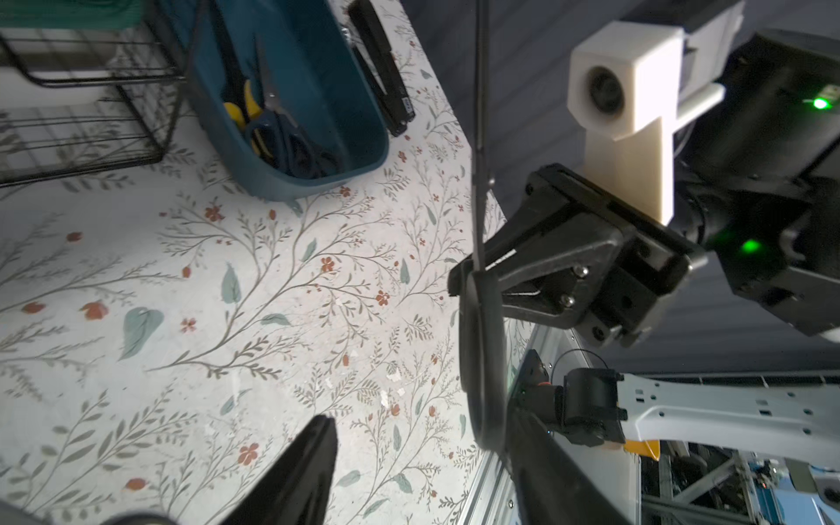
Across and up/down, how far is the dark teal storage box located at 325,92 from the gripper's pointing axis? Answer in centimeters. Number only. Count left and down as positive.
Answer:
(+11.2, -9.9)
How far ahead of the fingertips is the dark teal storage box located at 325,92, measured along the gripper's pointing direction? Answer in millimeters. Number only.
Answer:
336
